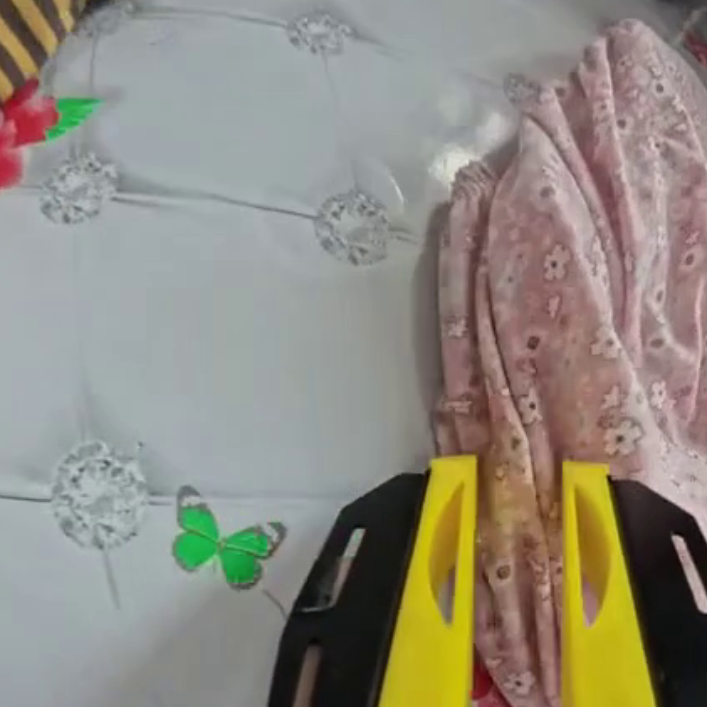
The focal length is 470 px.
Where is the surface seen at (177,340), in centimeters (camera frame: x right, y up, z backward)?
(-7.7, 0.8, -20.9)

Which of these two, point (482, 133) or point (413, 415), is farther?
point (482, 133)

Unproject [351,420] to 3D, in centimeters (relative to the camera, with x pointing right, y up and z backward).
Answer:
(-0.1, -2.9, -21.2)

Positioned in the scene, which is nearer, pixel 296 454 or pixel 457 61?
pixel 296 454

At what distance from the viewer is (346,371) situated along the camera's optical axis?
0.719 ft

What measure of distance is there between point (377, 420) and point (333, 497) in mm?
40

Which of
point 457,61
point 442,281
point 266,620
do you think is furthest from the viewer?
point 457,61

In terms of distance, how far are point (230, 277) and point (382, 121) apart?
0.127 meters

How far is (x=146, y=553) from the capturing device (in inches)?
7.00

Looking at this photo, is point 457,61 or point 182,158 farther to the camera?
point 457,61

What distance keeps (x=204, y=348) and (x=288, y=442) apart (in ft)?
0.180

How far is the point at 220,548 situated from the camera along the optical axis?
185mm

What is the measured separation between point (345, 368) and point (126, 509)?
0.365ft

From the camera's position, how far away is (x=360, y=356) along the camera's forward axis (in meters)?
0.222

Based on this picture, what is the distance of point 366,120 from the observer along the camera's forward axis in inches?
10.46

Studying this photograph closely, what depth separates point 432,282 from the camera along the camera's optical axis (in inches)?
9.52

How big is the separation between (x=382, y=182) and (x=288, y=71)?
0.311ft

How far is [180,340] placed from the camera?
209mm

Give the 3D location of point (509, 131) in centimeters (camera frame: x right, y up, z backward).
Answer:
(9.0, 14.8, -28.7)

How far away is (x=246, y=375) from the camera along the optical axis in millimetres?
210

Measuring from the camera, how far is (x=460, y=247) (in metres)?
0.233

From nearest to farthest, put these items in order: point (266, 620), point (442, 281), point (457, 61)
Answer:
point (266, 620) → point (442, 281) → point (457, 61)
